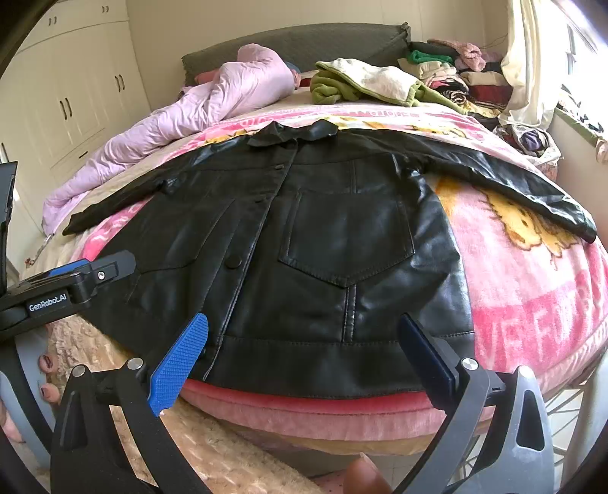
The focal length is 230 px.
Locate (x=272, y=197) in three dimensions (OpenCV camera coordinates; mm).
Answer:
(-39, -68, 304)

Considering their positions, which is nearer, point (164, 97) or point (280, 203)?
point (280, 203)

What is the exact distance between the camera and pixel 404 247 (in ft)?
0.674

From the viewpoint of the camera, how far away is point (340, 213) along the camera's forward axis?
0.852ft

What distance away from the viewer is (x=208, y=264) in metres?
0.228

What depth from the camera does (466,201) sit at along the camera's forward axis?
10.23 inches

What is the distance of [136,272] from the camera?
8.88 inches

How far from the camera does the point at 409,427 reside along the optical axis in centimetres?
12.7

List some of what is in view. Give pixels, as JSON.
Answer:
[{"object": "pink blanket", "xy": [532, 274]}]

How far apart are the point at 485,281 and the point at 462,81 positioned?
1.762 m

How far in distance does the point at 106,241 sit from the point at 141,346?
26.5cm

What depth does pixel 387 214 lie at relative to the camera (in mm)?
249

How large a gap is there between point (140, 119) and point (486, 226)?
10.395 feet

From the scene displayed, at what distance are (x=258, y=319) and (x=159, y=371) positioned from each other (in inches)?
4.90

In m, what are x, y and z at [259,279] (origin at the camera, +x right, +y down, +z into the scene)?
(-0.039, 0.028, 0.210)

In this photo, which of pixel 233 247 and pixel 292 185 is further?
pixel 292 185

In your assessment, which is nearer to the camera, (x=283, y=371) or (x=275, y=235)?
(x=283, y=371)

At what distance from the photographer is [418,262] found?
19.0 centimetres
